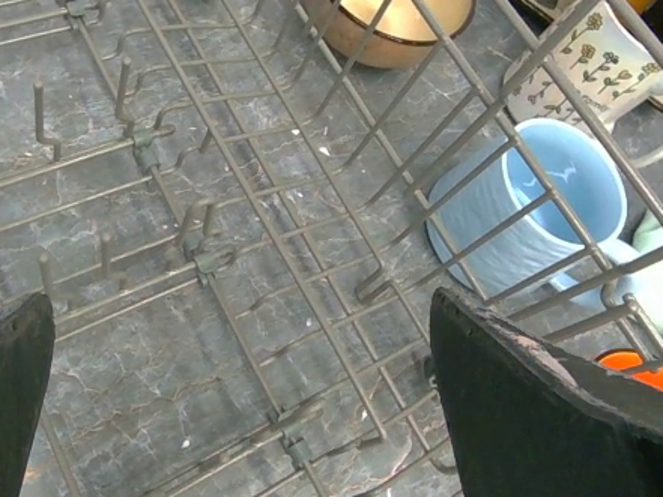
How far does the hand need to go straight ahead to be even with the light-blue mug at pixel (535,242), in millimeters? 154 mm.
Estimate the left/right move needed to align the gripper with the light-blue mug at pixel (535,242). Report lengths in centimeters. Right 17.4 cm.
